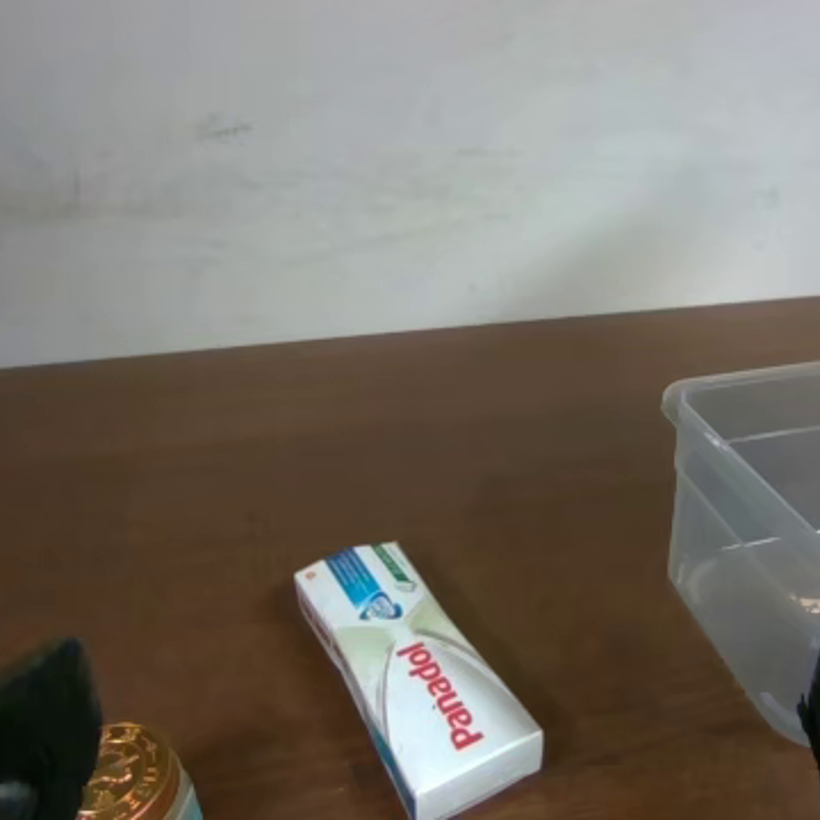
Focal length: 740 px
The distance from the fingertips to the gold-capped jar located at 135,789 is 16.5 cm.
